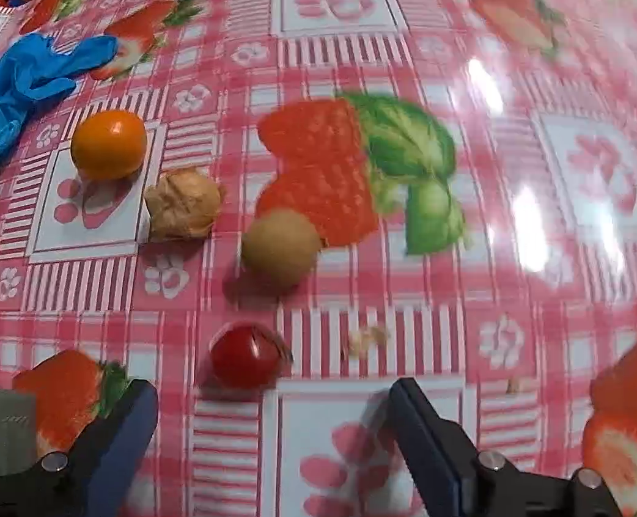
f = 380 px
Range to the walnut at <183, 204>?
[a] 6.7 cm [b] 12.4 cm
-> [b] 12.4 cm
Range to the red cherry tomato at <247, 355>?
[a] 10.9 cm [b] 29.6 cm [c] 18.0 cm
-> [a] 10.9 cm
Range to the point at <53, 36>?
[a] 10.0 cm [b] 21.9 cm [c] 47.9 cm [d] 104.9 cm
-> [b] 21.9 cm
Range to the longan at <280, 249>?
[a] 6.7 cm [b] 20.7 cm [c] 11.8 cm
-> [c] 11.8 cm
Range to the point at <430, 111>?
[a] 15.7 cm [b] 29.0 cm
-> [a] 15.7 cm
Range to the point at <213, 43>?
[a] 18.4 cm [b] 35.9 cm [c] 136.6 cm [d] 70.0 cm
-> [a] 18.4 cm
